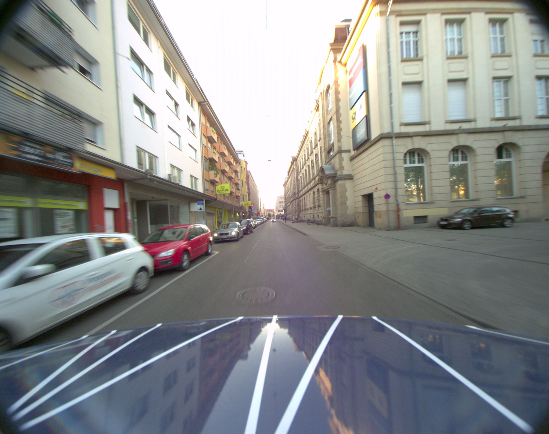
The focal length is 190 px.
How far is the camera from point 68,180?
24.0 feet

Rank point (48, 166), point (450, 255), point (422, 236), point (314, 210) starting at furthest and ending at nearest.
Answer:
point (314, 210) → point (422, 236) → point (450, 255) → point (48, 166)

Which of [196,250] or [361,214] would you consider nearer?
[196,250]

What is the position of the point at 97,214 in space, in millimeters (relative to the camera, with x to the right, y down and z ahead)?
(-7838, -226, 8507)

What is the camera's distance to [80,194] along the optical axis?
811cm

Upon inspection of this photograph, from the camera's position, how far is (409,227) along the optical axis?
47.3 feet

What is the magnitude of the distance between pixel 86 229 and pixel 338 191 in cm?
1932

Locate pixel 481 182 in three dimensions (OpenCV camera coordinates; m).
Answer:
(15.49, -2.73, 14.51)

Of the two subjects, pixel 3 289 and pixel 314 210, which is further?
pixel 314 210

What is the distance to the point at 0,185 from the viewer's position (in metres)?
7.13

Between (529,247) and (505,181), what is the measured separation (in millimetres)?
12276

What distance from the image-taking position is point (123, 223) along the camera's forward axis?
990 cm

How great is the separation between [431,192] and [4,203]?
21.8m

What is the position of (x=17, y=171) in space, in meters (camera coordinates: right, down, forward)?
(-7.85, -1.44, 5.85)

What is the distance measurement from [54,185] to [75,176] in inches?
62.1

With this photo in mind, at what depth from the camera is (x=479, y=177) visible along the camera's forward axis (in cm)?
1451

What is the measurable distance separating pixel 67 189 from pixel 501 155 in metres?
29.3

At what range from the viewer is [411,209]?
47.4 feet

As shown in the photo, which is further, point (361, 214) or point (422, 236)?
point (361, 214)

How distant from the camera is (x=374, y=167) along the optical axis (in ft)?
51.6

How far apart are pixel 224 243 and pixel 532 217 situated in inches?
908

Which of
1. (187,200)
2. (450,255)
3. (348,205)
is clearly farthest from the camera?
(348,205)

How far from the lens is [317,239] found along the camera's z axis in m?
13.5
